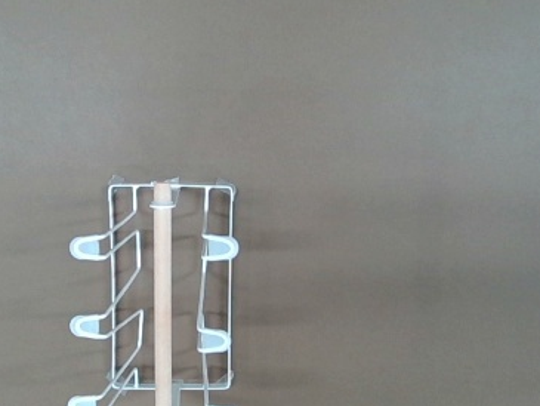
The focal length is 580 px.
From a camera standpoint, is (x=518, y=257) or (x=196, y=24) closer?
(x=196, y=24)

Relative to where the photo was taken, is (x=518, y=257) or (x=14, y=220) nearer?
(x=14, y=220)

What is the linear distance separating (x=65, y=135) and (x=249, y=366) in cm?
32.6

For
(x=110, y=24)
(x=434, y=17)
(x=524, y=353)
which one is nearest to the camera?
(x=110, y=24)

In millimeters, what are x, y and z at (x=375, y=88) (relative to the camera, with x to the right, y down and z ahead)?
(110, -121, 629)

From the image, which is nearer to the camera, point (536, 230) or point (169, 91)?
point (169, 91)

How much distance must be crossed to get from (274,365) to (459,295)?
223 mm

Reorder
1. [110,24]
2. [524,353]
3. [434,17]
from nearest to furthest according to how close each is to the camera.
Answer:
[110,24] < [434,17] < [524,353]

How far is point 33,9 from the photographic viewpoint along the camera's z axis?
0.579m

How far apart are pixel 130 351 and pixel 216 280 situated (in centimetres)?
12.6

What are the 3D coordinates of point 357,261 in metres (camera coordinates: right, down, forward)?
(0.095, 0.065, 0.646)

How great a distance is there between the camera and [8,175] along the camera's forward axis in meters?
0.591

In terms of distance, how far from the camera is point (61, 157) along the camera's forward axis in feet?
1.958

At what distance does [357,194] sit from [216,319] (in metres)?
0.206

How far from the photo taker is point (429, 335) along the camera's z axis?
2.182ft

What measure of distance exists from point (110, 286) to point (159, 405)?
0.638 ft

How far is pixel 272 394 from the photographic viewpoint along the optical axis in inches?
25.63

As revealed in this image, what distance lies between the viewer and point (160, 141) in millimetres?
607

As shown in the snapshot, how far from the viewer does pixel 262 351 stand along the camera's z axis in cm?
64.4

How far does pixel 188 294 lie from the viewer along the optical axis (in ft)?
2.055

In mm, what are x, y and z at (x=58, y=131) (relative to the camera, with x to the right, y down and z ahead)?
(-225, -76, 594)

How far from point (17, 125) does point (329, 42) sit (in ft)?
1.118

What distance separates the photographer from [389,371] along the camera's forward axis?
664 mm
